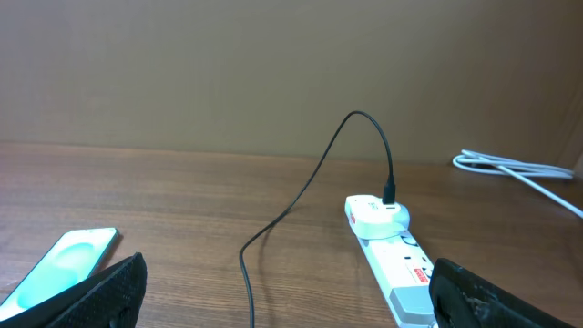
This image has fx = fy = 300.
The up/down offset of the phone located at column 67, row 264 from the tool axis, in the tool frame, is 17.3 cm down.
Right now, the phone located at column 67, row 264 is 35.7 cm from the gripper tips.
